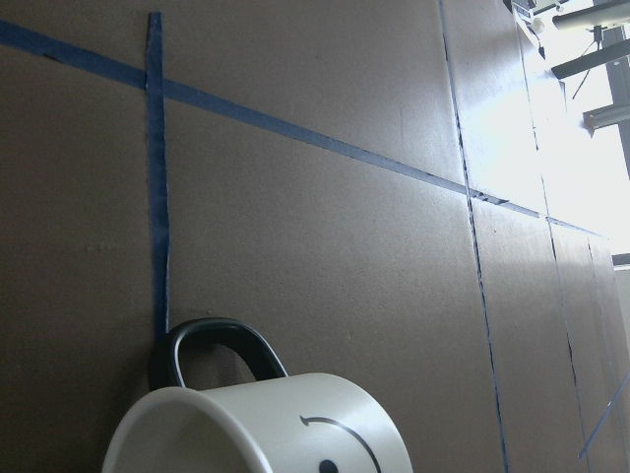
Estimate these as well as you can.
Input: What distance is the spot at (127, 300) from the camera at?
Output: 201 mm.
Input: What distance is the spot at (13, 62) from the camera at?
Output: 180 mm.
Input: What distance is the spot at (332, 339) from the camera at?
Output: 304 mm.
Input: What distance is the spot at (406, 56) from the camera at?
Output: 466 mm.
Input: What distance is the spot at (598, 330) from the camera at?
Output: 1005 mm.
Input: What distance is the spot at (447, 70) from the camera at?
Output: 551 mm.
